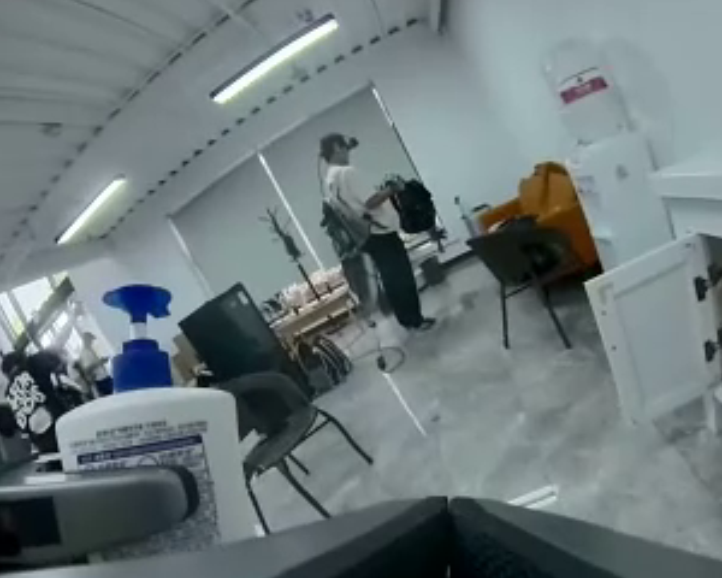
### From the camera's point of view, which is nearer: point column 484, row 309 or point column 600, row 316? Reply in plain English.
Between point column 484, row 309 and point column 600, row 316, the lens is nearest to point column 600, row 316.

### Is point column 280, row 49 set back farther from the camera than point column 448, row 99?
no

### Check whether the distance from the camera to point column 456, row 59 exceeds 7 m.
no

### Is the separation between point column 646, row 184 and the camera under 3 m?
yes

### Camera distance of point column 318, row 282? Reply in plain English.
The distance between the camera and point column 318, row 282 comes out to 4.59 m.

